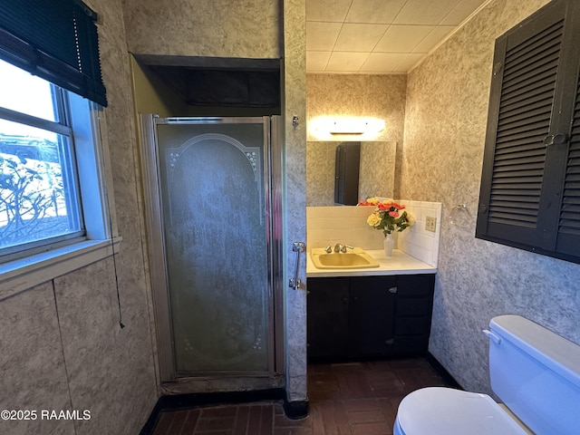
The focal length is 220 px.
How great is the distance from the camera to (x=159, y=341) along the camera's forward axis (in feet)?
4.76

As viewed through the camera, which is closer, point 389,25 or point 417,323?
point 389,25

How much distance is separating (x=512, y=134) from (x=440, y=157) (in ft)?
1.76

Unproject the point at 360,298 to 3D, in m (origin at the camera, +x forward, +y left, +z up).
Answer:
(1.74, -0.56, -0.64)

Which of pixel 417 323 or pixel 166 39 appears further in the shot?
pixel 417 323

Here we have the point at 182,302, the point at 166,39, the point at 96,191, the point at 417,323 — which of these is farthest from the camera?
the point at 417,323

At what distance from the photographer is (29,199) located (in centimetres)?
80

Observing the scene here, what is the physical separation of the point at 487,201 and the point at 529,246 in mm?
323

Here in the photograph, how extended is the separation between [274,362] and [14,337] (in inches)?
50.1

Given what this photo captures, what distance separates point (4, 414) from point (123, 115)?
4.10 feet

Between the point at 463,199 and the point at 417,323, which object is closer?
the point at 463,199

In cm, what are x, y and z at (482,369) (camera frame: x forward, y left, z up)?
(135, -118, -93)

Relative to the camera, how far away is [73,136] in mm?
982

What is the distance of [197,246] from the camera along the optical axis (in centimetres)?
142

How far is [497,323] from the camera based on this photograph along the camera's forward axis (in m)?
1.06

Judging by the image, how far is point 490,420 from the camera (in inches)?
36.5

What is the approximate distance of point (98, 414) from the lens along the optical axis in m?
0.98

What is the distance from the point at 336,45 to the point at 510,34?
101cm

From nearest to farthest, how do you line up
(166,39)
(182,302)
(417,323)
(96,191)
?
1. (96,191)
2. (166,39)
3. (182,302)
4. (417,323)

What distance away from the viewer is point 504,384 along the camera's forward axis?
1025 mm

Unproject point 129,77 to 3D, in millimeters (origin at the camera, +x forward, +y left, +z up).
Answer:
(1224, 894, 778)

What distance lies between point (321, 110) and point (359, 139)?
17.9 inches

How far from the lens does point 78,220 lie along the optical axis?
1020 millimetres
